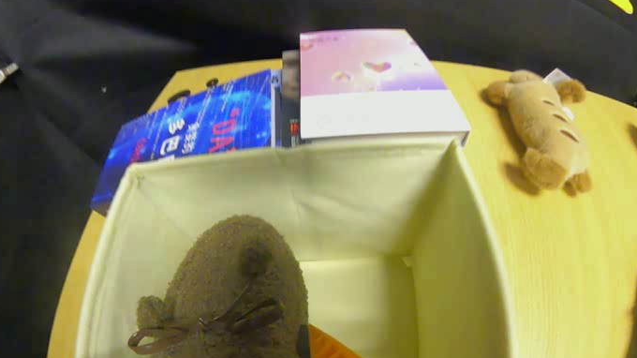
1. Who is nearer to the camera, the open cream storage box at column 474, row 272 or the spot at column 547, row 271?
the open cream storage box at column 474, row 272
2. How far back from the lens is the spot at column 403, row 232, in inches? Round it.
approximately 9 inches
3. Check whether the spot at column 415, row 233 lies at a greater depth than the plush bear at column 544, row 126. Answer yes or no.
no
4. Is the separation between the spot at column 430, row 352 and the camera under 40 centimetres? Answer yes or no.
yes
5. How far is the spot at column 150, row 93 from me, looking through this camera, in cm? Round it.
approximately 66 centimetres
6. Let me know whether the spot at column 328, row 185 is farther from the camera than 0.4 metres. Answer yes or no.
no
